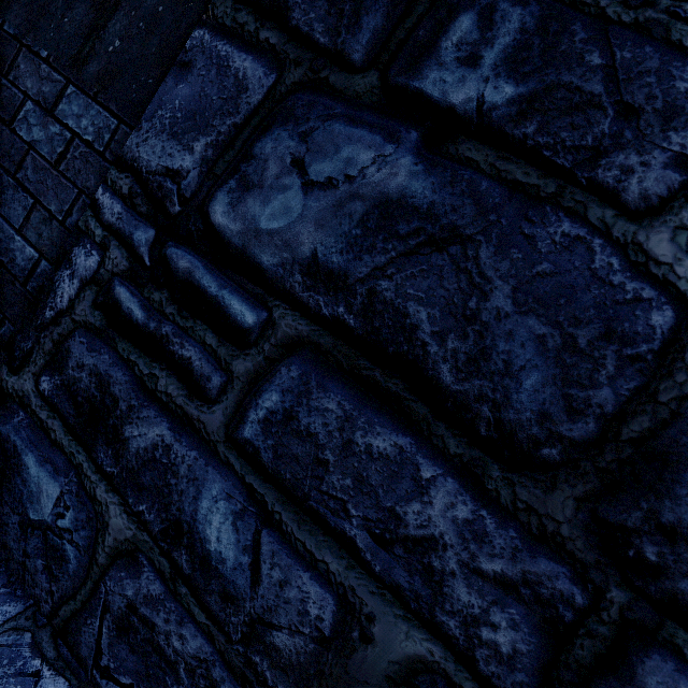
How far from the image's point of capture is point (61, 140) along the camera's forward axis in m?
1.33

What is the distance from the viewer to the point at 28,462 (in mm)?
1271

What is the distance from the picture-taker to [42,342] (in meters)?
1.27

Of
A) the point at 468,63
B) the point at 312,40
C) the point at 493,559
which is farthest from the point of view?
the point at 312,40

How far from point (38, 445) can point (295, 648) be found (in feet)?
3.73

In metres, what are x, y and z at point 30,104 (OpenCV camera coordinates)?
(-1.26, -0.96, 1.38)

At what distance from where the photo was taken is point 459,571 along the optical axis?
2.92 ft

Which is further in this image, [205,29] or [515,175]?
[205,29]

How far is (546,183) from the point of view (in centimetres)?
87

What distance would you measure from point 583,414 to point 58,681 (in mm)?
1822

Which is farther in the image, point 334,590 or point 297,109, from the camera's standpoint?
point 297,109

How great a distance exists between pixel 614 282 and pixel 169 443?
1340 mm

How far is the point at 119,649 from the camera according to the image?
1.14 m

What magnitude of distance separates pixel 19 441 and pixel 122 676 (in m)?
0.89

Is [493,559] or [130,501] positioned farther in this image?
[130,501]

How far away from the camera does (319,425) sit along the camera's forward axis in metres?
1.00

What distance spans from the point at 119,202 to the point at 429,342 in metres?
1.16

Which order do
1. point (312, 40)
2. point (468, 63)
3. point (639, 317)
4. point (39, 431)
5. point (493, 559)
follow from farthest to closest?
point (39, 431)
point (312, 40)
point (468, 63)
point (493, 559)
point (639, 317)

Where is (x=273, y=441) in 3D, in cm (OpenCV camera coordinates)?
(-21, 29, 103)

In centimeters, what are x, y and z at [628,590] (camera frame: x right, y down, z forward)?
(66, 57, 80)

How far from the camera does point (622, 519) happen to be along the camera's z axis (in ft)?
2.64

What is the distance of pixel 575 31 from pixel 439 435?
1.08 meters

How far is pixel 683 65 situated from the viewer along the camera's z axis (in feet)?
2.64
